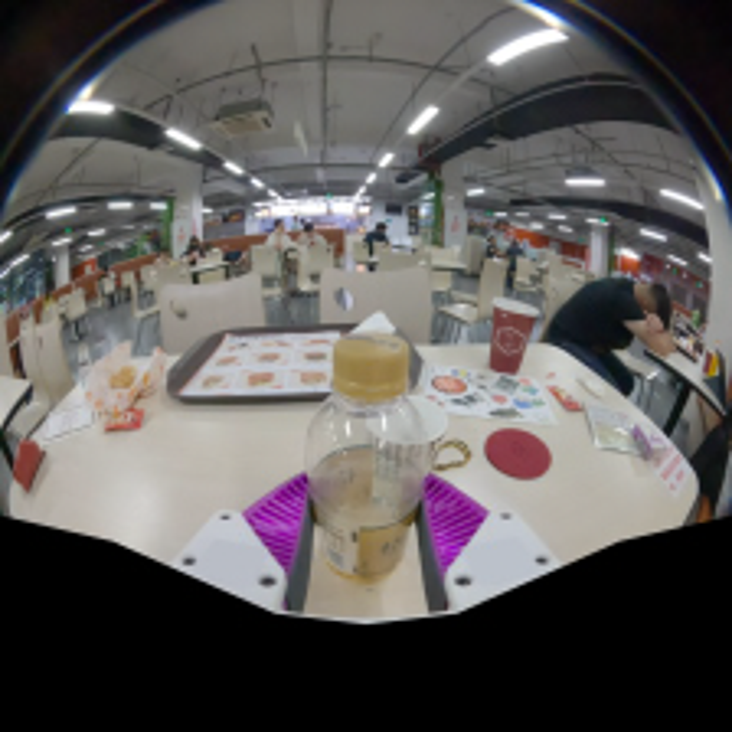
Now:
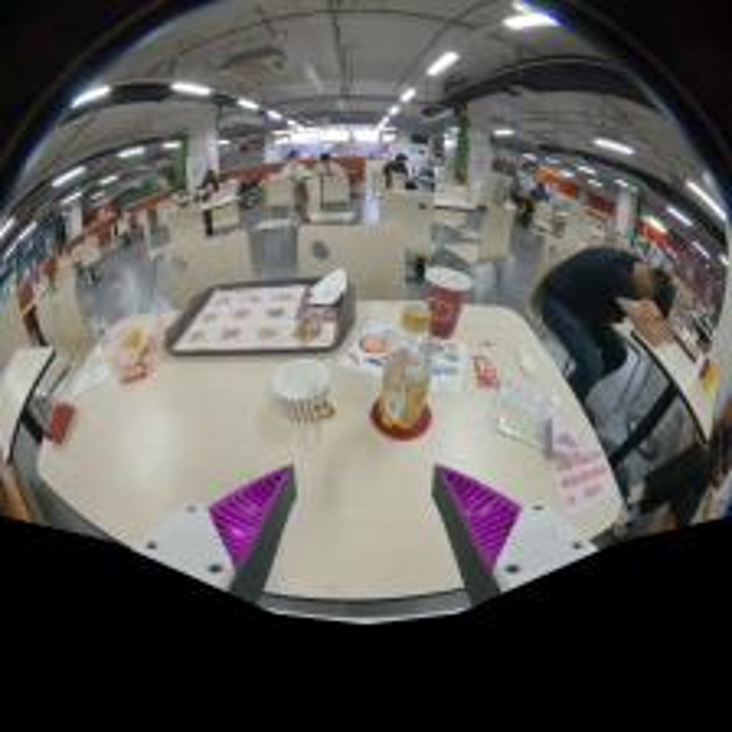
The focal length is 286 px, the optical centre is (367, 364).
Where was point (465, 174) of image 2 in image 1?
[442, 239]
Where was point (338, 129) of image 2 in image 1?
[315, 201]
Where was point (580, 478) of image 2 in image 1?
[669, 469]
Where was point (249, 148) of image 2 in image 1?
[230, 220]
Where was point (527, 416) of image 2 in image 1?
[617, 430]
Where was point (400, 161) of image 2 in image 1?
[380, 230]
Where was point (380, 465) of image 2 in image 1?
[528, 510]
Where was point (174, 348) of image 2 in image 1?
[181, 393]
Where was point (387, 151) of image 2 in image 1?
[362, 224]
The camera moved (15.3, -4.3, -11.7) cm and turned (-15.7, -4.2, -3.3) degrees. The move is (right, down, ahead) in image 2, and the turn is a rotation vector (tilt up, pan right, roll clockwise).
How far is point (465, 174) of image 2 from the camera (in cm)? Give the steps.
Match in image 1: (442, 239)
Lens distortion: too large to triangulate
Depth ≈ 495.5 cm
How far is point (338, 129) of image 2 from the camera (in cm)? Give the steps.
Match in image 1: (315, 201)
Lens distortion: too large to triangulate
Depth ≈ 521.3 cm
